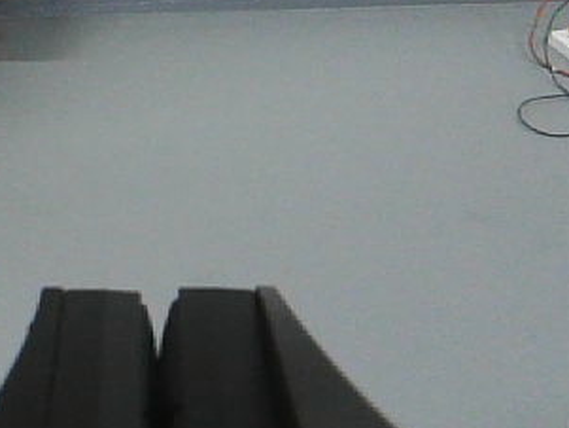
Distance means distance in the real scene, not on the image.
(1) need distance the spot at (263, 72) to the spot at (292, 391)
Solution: 195 centimeters.
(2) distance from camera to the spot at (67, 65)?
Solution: 201 centimeters.
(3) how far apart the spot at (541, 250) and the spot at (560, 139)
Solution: 36 centimeters.
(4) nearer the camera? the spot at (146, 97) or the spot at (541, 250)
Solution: The spot at (541, 250).
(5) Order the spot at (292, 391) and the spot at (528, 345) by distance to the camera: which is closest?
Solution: The spot at (292, 391).
